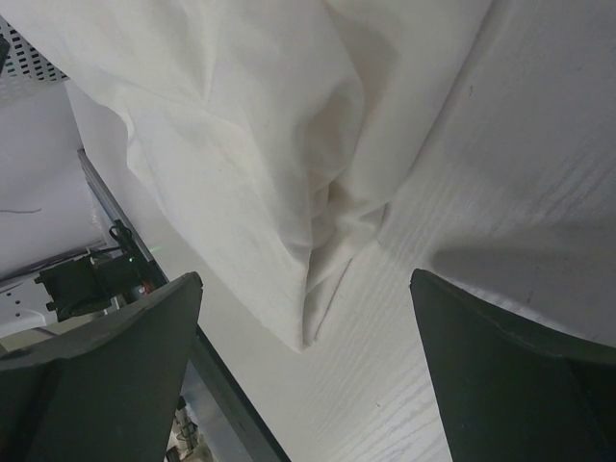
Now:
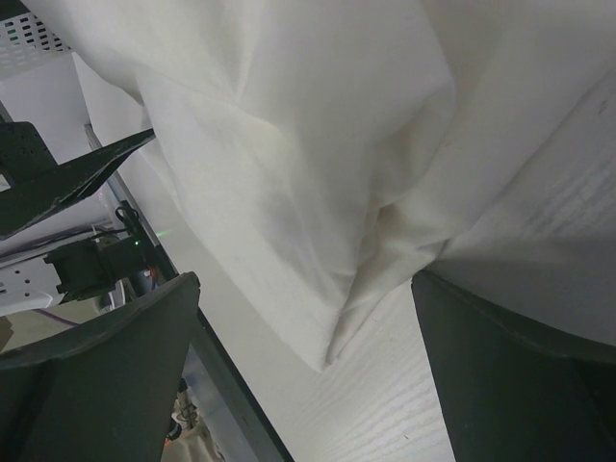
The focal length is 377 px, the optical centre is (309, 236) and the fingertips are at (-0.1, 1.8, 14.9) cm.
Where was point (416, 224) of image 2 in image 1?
[356, 199]
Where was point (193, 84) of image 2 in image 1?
[170, 94]
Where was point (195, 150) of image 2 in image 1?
[176, 154]
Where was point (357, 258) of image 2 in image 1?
[310, 230]
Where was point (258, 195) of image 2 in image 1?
[230, 188]
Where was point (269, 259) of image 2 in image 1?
[243, 246]
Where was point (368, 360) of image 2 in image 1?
[339, 335]
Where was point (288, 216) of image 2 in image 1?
[255, 203]
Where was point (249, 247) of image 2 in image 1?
[227, 238]
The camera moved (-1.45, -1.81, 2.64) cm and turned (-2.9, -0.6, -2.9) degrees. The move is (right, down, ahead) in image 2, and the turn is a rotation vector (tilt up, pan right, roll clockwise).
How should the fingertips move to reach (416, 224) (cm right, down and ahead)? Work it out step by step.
Match in image 1: (356, 199)
Lens distortion: small
Without the rotation = (356, 199) rotated by (2.9, 0.6, 2.9) degrees = (363, 182)
Shift in x = 363 - 416 = -53 px
Pixels from centre = 363 - 309 = 54 px
Depth = (focal length × move right - pixels from centre × move ahead) / shift = (377 × (-1.45) - 54 × 2.64) / (-53) = (-546.65 - 142.56) / (-53) = -689.21 / (-53) = 13.0 cm
Right of the camera = (x - centre x) × depth / focal length = (416 - 309) × 13.0 / 377 = 3.7 cm
Down from the camera = (y - centre y) × depth / focal length = (224 - 236) × 13.0 / 377 = -0.4 cm
From the fingertips = (right, down, depth) - fingertips = (3.7, -0.4, 13.0) - (-0.1, 1.8, 14.9) = (3.8, -2.2, -1.9) cm
Would closing now pinch that exact spot? no
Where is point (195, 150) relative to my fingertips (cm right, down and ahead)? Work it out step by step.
Match in image 1: (176, 154)
Lens distortion: small
Without the rotation = (176, 154) rotated by (2.9, 0.6, 2.9) degrees = (184, 127)
Shift in y = 127 - 150 = -23 px
Pixels from centre = 127 - 236 = -109 px
Depth = (focal length × move down - pixels from centre × move ahead) / shift = (377 × (-1.81) - (-109) × 2.64) / (-23) = (-682.37 - (-287.76)) / (-23) = -394.61 / (-23) = 17.2 cm
Right of the camera = (x - centre x) × depth / focal length = (195 - 309) × 17.2 / 377 = -5.2 cm
Down from the camera = (y - centre y) × depth / focal length = (150 - 236) × 17.2 / 377 = -3.9 cm
From the fingertips = (right, down, depth) - fingertips = (-5.2, -3.9, 17.2) - (-0.1, 1.8, 14.9) = (-5.1, -5.7, 2.3) cm
Would closing now pinch that exact spot? no
